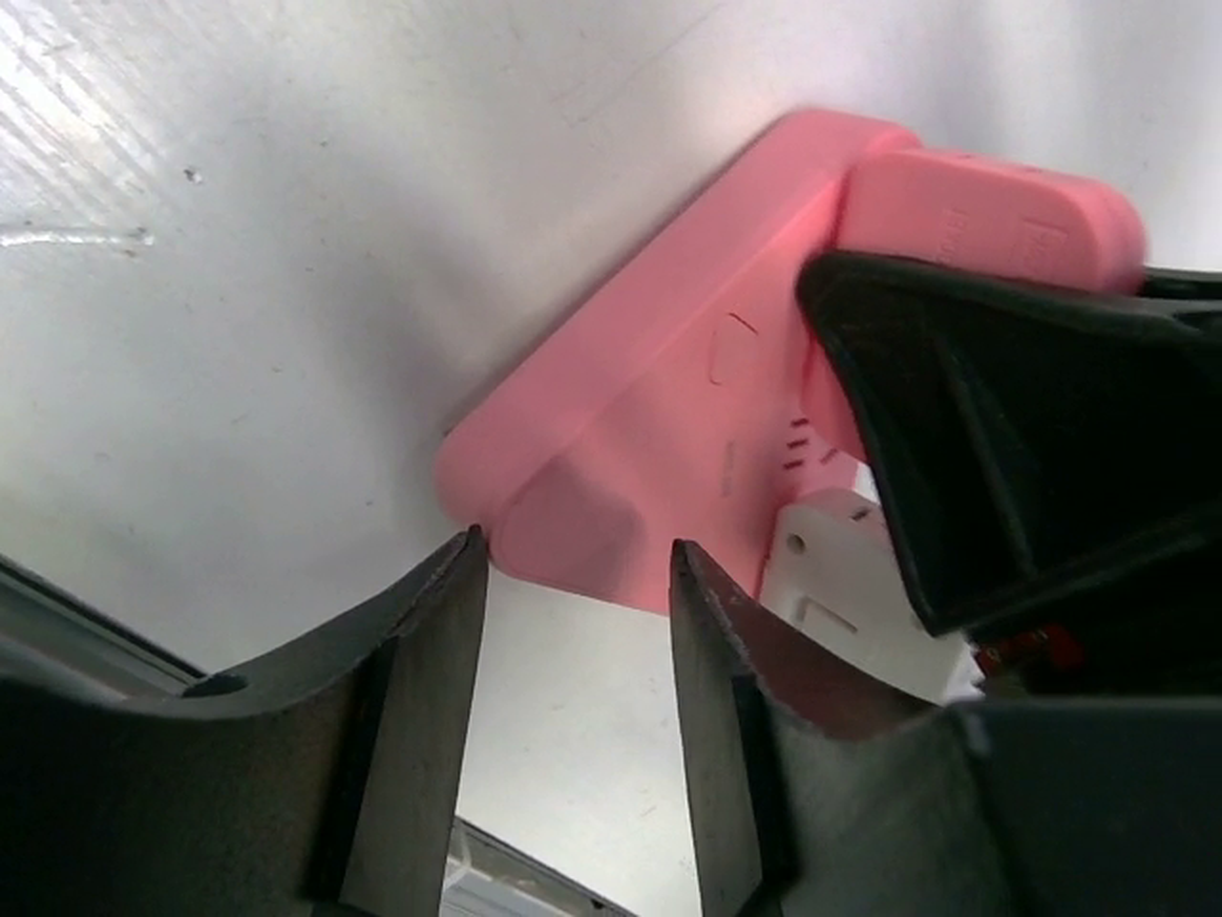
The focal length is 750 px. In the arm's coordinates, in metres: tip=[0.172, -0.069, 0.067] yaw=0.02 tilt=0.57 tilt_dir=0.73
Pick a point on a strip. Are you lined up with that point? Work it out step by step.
Strip: at (650, 421)
Spot straight below the gripper: (560, 527)
Offset right in the image ≈ 0.022 m
Offset up in the image ≈ 0.019 m
Image right, in the arm's axes = (cos(yaw), sin(yaw)) = (cos(0.02), sin(0.02)) = (1.000, 0.020)
Image up, in the arm's axes = (-sin(yaw), cos(yaw)) = (-0.020, 1.000)
Move = offset right × image right + offset up × image up = 0.022 × (1.000, 0.020) + 0.019 × (-0.020, 1.000) = (0.022, 0.019) m
Goal = tip + move = (0.172, -0.069) + (0.022, 0.019) = (0.194, -0.050) m
Length of the move = √(0.022² + 0.019²) = 0.029 m
Lined up (within 0.02 m)? 0.029 ≥ 0.02, so no
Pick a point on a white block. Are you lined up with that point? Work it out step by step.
White block: at (841, 574)
Spot straight below the gripper: (560, 527)
Offset right in the image ≈ 0.069 m
Offset up in the image ≈ -0.025 m
Image right, in the arm's axes = (cos(yaw), sin(yaw)) = (cos(0.02), sin(0.02)) = (1.000, 0.020)
Image up, in the arm's axes = (-sin(yaw), cos(yaw)) = (-0.020, 1.000)
Move = offset right × image right + offset up × image up = 0.069 × (1.000, 0.020) + (-0.025) × (-0.020, 1.000) = (0.070, -0.024) m
Goal = tip + move = (0.172, -0.069) + (0.070, -0.024) = (0.242, -0.093) m
Length of the move = √(0.070² + (-0.024)²) = 0.074 m
Lined up (within 0.02 m)? 0.074 ≥ 0.02, so no
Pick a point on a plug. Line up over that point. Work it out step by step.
Plug: at (984, 220)
Spot straight below the gripper: (560, 527)
Offset right in the image ≈ 0.083 m
Offset up in the image ≈ 0.059 m
Image right, in the arm's axes = (cos(yaw), sin(yaw)) = (cos(0.02), sin(0.02)) = (1.000, 0.020)
Image up, in the arm's axes = (-sin(yaw), cos(yaw)) = (-0.020, 1.000)
Move = offset right × image right + offset up × image up = 0.083 × (1.000, 0.020) + 0.059 × (-0.020, 1.000) = (0.082, 0.061) m
Goal = tip + move = (0.172, -0.069) + (0.082, 0.061) = (0.254, -0.008) m
Length of the move = √(0.082² + 0.061²) = 0.102 m
Lined up before moving (within 0.02 m)? 0.102 ≥ 0.02, so no
